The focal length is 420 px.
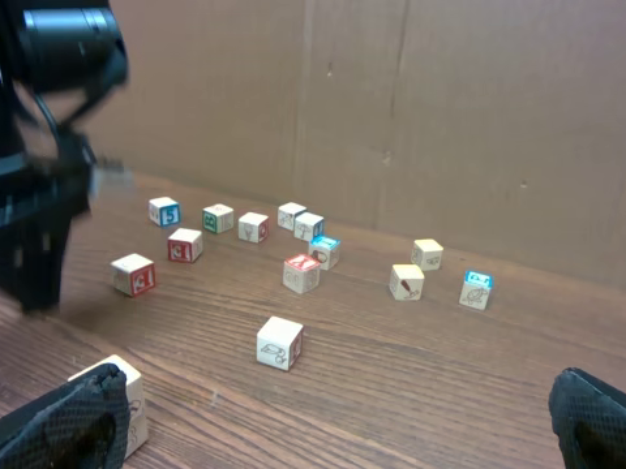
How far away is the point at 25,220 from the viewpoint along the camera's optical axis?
0.272 m

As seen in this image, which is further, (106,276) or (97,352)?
(106,276)

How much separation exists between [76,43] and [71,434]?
0.257 meters

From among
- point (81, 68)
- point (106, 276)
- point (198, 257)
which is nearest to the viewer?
point (81, 68)

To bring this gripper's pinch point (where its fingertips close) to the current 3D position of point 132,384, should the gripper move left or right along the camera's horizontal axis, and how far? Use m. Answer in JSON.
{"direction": "left", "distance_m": 0.117}

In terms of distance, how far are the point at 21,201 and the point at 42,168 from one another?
0.082ft

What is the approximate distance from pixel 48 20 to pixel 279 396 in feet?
0.965

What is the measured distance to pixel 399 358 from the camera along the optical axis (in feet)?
1.262

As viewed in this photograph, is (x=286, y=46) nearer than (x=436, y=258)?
No

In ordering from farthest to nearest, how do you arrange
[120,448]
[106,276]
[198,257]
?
[198,257] → [106,276] → [120,448]

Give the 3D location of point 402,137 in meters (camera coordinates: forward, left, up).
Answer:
(0.587, -0.127, 0.137)

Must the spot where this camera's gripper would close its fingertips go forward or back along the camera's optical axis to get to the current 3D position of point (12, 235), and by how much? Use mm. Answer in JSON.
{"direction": "forward", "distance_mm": 176}

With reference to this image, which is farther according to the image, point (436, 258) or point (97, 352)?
point (436, 258)

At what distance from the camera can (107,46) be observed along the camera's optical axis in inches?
10.79

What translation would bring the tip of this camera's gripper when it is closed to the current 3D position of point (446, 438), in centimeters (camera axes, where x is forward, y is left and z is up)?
(21.3, -9.2, -11.8)

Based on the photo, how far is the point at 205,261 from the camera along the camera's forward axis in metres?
0.528

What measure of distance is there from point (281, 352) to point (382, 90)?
0.390 m

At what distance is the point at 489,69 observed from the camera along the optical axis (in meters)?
0.513

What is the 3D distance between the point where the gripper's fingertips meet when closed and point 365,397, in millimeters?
267

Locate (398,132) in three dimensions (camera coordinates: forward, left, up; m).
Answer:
(0.587, -0.121, 0.144)

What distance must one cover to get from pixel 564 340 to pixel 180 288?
0.413 meters

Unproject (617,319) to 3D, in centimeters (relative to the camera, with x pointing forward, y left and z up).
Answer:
(46.5, -35.8, -10.1)

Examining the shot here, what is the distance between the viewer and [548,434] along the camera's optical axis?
1.026 feet

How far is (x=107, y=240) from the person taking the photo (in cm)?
56.3

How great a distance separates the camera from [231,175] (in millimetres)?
744

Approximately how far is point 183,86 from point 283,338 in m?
0.538

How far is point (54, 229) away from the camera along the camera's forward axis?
0.292m
